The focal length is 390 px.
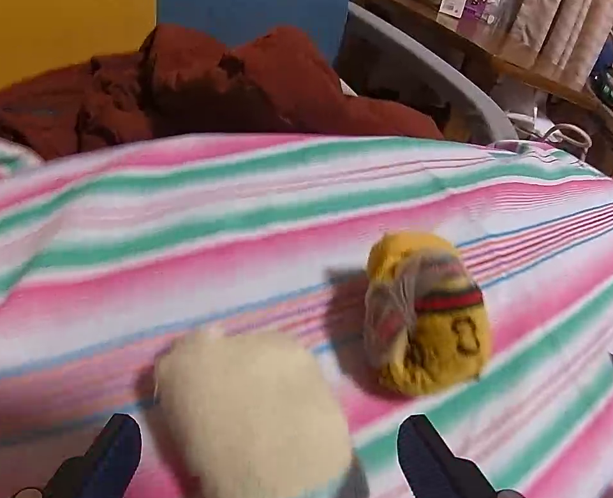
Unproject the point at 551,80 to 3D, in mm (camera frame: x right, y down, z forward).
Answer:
(545, -395, 692)

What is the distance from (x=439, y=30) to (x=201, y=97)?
646mm

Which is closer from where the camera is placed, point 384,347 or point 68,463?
point 68,463

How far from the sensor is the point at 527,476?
0.144 meters

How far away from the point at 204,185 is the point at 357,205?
0.091 meters

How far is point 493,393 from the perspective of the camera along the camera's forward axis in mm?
172

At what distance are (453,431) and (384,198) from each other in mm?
146

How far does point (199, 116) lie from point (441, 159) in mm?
210

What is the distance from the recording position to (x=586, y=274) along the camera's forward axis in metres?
0.261

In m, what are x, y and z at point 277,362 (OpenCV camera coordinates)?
(-0.009, 0.035, 0.117)

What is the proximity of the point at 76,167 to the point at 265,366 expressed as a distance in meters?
0.185

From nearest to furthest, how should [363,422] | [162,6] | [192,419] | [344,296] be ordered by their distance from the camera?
[192,419] < [363,422] < [344,296] < [162,6]

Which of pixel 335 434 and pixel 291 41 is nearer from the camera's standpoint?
pixel 335 434

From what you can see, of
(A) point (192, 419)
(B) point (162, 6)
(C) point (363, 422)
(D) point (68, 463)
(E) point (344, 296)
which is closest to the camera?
(D) point (68, 463)

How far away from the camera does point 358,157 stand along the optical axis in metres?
0.266

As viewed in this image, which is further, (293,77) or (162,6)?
(162,6)

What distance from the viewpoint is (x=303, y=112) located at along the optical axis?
28.2 centimetres

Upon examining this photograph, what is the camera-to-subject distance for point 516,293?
22.2 cm

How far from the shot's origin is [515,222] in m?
0.269

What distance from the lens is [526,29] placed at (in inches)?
40.80

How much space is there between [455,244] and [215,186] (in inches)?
5.86

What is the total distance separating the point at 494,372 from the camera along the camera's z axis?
0.180 meters

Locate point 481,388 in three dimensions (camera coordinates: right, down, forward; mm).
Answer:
(89, 65, 173)
